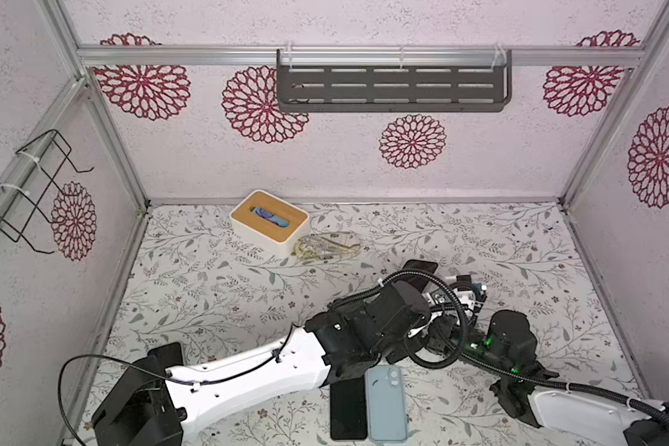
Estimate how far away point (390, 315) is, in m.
0.568
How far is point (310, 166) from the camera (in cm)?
120.1
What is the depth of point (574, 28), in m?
0.919
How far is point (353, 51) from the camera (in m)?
0.929
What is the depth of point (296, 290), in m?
1.057
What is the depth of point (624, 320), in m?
1.054
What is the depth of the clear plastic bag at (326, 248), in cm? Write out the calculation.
True span: about 15.1 cm
Edges: (295, 248), (356, 248)
Span in the image = 356 - 295 = 61 px
Focal length: about 450 px
Depth = focal length * true span / span in the image = 450 * 15.1 / 61 = 111.4 cm
